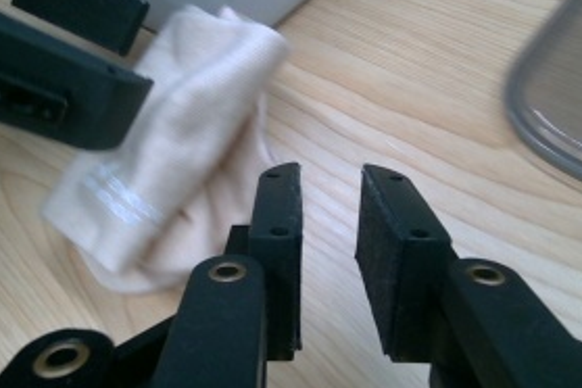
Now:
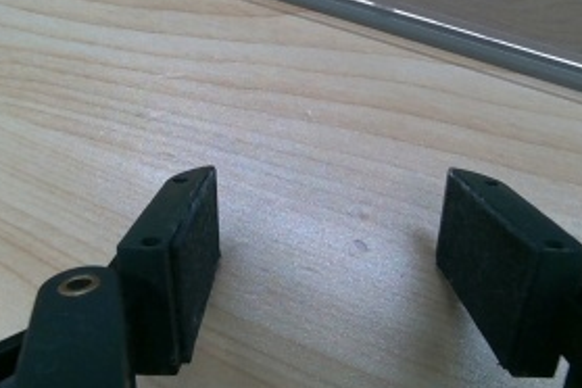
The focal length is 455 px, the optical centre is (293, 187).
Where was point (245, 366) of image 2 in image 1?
out of view
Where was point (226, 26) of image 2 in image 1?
out of view
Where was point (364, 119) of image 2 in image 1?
out of view
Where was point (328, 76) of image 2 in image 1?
out of view
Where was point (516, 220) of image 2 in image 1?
on the gripper
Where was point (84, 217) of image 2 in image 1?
out of view
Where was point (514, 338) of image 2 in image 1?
on the gripper
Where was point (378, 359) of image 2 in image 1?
out of view
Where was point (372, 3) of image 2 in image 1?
out of view
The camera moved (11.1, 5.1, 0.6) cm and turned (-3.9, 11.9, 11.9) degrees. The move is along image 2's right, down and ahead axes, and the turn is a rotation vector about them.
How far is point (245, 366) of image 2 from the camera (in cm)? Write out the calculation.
In image 1: out of view, so can't triangulate
Estimated depth ≈ 9.5 cm
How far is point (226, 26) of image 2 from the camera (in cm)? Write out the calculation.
In image 1: out of view, so can't triangulate
Estimated depth ≈ 14.6 cm
